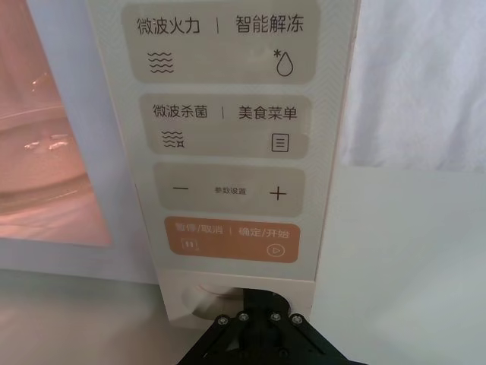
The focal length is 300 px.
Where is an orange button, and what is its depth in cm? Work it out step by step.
Pixel: (255, 241)
Edges: (168, 235), (299, 244)
Apparent size = √((299 - 168)² + (244 - 235)²) = 131 px
Actual size ≈ 5.9 cm
Depth = focal length × actual size / apparent size = 300 × 5.9 / 131 = 13.5 cm
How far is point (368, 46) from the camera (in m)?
0.350
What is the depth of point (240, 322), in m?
0.138
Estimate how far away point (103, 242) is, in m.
0.190
